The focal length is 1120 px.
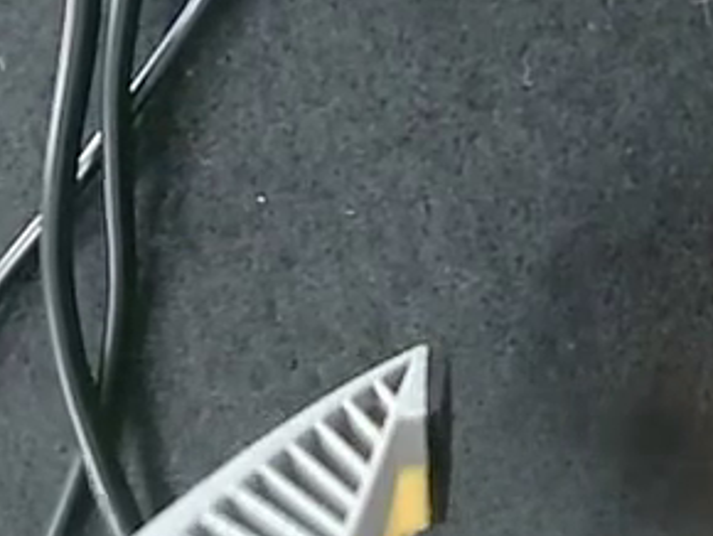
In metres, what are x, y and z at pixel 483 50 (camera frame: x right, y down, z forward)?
(0.017, -0.030, 0.150)

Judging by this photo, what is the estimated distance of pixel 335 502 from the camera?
104mm

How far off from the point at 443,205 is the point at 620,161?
2.5 cm

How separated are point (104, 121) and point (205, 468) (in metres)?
0.052

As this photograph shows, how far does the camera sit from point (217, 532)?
0.327 ft

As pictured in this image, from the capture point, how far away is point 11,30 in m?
0.186

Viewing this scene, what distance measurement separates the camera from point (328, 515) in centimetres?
10.2

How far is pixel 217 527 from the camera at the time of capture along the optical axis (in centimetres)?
10.0

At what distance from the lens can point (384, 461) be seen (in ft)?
0.356

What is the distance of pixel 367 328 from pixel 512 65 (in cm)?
4.1

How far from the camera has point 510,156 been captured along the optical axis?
0.148 metres

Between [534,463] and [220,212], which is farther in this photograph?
[220,212]

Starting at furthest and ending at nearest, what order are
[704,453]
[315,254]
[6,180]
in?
[6,180] → [315,254] → [704,453]

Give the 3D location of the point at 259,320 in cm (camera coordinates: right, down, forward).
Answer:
(-1.4, 0.8, 16.4)

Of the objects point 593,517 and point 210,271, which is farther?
point 210,271

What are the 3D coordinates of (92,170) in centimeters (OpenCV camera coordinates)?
(-3.9, -1.5, 17.4)

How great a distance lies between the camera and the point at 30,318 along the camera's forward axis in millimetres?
182

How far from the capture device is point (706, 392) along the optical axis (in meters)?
0.136

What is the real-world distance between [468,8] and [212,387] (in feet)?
0.216

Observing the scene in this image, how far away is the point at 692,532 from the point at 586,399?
0.021 meters

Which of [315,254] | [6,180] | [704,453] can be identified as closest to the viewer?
[704,453]

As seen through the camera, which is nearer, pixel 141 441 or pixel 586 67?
pixel 586 67
